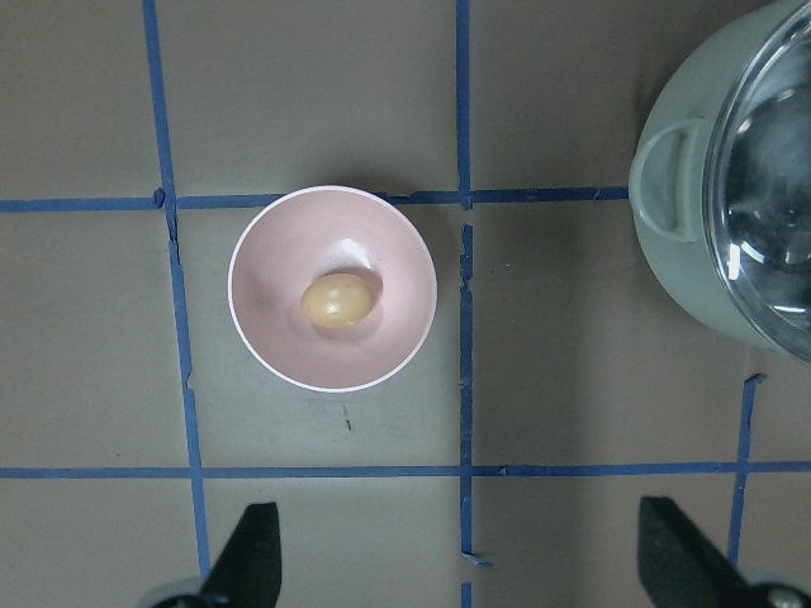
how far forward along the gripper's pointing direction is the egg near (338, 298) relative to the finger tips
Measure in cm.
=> About 29.0 cm
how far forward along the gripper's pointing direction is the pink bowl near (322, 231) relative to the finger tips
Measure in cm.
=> About 31.4 cm
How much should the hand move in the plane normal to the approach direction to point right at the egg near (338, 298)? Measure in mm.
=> 66 mm to the left, then 33 mm up
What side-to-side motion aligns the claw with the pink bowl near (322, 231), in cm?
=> 8.1 cm to the left
